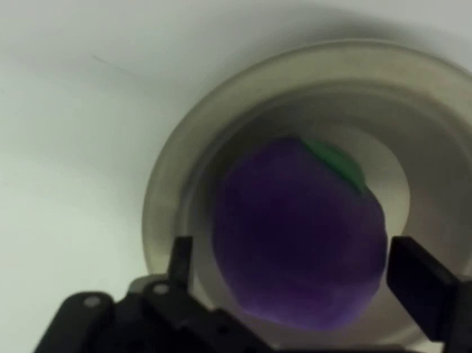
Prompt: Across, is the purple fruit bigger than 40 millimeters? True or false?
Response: true

